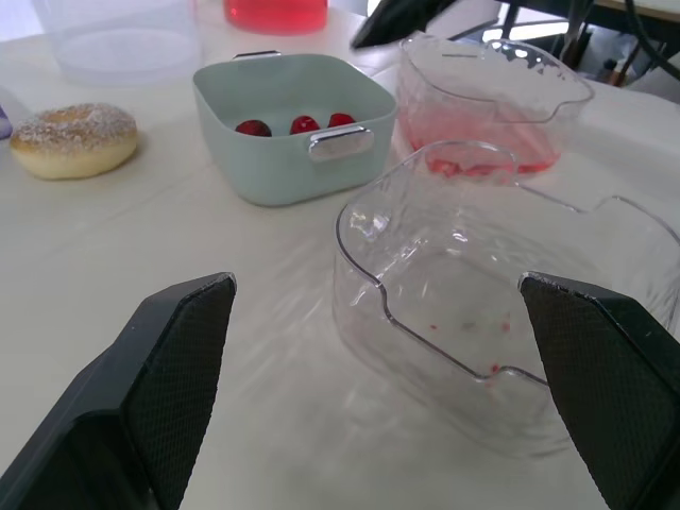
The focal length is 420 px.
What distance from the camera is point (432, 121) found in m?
0.341

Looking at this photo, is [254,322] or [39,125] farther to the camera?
[39,125]

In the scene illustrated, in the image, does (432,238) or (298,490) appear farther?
(432,238)

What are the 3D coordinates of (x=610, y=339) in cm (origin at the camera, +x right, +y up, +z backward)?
(4.5, -1.4, -6.9)

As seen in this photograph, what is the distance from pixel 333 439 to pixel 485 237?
18.2 centimetres

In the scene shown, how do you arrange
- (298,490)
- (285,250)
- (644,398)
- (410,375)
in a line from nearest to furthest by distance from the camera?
1. (644,398)
2. (298,490)
3. (410,375)
4. (285,250)

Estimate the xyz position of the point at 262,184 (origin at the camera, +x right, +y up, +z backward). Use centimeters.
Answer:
(-5.7, 5.2, -30.2)

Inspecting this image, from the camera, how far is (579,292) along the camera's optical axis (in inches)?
3.05

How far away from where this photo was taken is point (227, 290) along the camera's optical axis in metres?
0.093

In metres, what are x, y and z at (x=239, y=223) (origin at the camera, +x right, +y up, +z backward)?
(-0.073, 0.024, -0.299)

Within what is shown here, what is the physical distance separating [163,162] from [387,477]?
0.297 metres

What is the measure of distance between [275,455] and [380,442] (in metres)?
0.048

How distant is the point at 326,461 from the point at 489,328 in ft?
0.399

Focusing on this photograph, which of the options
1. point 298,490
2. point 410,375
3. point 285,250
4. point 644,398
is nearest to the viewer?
point 644,398

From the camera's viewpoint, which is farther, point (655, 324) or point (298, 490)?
point (298, 490)

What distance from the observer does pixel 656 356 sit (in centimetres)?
6.1

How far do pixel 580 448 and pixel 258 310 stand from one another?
0.623 feet

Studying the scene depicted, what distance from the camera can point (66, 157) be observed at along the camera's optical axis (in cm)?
31.5

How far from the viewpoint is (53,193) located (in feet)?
1.013

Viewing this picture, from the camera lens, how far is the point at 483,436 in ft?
0.653

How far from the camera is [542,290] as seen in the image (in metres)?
0.092

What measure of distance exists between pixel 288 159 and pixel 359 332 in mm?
133

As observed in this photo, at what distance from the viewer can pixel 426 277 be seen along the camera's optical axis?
0.272 meters
